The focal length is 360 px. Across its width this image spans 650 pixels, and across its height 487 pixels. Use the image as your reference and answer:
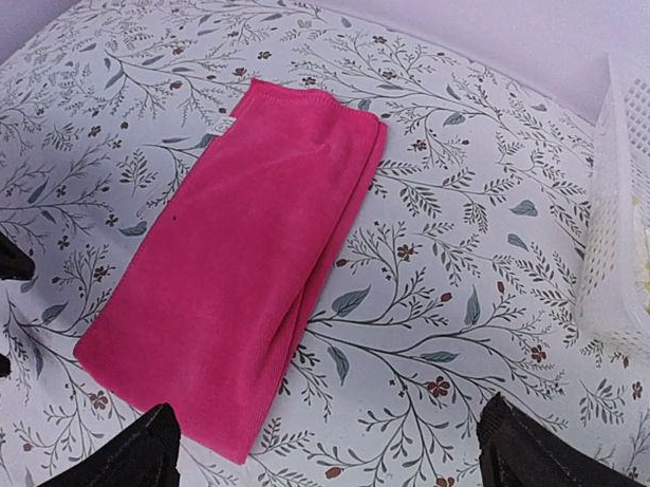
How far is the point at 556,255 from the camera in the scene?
280 mm

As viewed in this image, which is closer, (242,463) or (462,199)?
(242,463)

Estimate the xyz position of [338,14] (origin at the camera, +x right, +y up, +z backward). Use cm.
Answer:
(1.9, 31.5, -42.7)

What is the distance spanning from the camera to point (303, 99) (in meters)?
0.313

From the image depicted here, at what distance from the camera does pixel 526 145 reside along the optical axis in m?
0.336

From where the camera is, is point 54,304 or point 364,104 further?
point 364,104

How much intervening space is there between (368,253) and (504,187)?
15.3 cm

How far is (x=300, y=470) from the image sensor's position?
0.206m

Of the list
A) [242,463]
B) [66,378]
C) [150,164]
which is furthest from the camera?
[150,164]

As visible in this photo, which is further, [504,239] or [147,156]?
[147,156]

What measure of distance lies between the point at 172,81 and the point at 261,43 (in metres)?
0.118

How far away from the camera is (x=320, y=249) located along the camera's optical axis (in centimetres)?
25.7

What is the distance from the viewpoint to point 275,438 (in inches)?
8.48

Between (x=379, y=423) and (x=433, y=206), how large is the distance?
17.9cm

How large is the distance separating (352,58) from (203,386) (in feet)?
1.204

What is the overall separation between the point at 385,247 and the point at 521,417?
20.8 centimetres

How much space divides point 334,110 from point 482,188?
6.00 inches

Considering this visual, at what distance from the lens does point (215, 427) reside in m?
0.205

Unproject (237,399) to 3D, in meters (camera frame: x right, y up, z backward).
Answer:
(-0.056, -0.101, -0.213)

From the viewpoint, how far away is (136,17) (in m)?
0.434

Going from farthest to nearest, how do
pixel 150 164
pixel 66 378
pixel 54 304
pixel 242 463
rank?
pixel 150 164 → pixel 54 304 → pixel 66 378 → pixel 242 463

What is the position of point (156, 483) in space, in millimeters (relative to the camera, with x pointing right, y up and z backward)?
(-47, -67, -77)

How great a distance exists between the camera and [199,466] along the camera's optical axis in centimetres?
20.3
